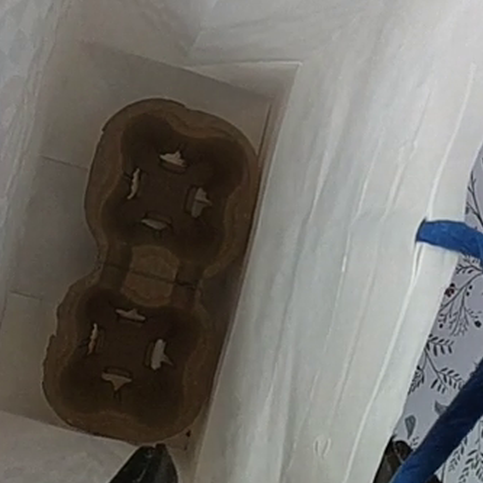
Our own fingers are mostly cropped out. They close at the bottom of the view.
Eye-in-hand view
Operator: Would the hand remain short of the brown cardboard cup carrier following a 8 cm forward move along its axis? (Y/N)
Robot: Y
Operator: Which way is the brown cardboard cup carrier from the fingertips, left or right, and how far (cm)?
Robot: 7.0 cm to the left
